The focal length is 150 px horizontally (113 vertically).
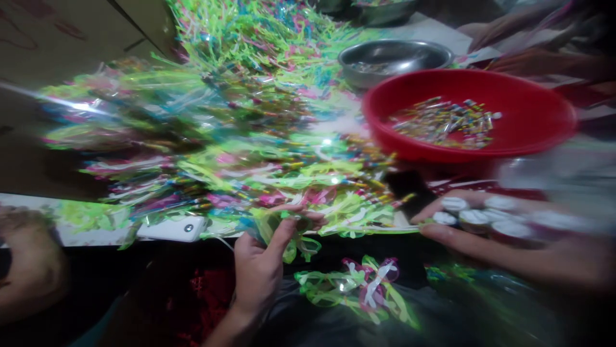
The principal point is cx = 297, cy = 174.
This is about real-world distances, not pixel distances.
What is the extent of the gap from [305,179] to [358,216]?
15.0 cm

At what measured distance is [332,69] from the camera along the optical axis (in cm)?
62.7

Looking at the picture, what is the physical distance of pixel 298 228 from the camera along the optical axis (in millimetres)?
190

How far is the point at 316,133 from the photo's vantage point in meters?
0.476

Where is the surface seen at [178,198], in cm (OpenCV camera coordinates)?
(-27.3, 7.3, 34.9)

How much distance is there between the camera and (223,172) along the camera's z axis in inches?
12.22

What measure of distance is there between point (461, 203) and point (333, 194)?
225 millimetres

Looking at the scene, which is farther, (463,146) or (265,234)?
(463,146)

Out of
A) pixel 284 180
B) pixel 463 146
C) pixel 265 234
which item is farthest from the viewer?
pixel 463 146

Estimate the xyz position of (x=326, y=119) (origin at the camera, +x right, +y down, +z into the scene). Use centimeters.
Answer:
(10.0, -25.1, 52.1)

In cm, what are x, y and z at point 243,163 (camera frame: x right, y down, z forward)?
(-11.5, -3.1, 32.6)

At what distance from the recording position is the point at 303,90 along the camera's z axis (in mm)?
597

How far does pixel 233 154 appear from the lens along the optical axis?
303 mm

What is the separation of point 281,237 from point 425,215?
13.2 centimetres

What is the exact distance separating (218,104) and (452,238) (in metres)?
0.387

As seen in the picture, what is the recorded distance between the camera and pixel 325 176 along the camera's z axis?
310 mm

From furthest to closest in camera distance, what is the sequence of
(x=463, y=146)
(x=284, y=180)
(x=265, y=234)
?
(x=463, y=146)
(x=284, y=180)
(x=265, y=234)

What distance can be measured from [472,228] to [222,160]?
1.135ft

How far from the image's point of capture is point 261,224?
0.158 m

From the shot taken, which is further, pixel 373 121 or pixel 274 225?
pixel 373 121

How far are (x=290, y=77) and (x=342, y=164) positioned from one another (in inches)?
24.26

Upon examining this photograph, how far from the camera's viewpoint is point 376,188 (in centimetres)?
34.0

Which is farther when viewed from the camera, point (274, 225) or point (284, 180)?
point (284, 180)
